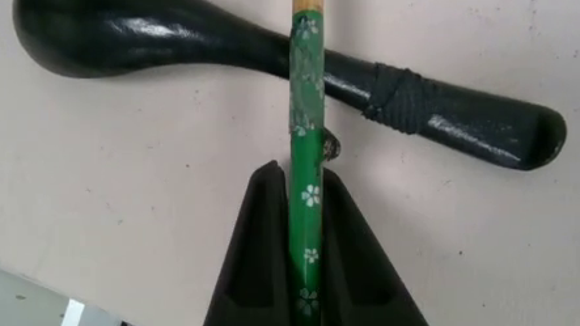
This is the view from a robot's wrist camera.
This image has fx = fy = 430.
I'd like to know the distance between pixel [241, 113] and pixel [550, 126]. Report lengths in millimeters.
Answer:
About 81 mm
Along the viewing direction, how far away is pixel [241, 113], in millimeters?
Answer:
About 120 mm
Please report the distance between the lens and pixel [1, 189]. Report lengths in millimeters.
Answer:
About 124 mm
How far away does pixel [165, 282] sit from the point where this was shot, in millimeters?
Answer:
About 119 mm
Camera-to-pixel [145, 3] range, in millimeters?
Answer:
About 115 mm
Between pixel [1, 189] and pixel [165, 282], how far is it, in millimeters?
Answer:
About 58 mm
